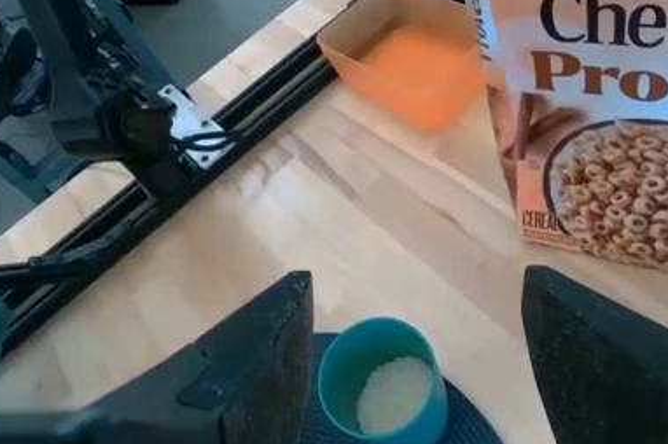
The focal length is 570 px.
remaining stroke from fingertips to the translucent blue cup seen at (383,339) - 247 millimeters
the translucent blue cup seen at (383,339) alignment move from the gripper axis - right by 4 millimeters, then down by 180 millimeters
